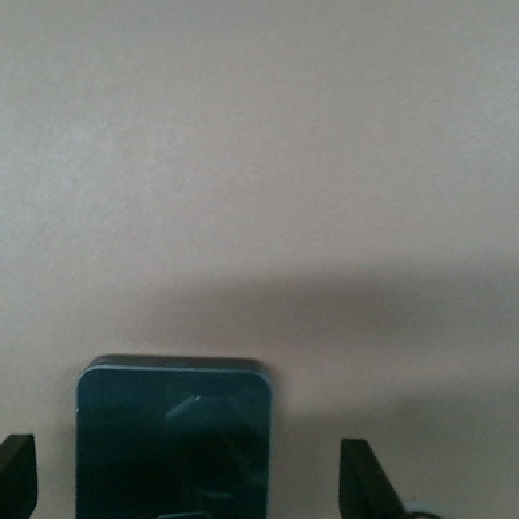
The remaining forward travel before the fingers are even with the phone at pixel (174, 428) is 1.1 inches.
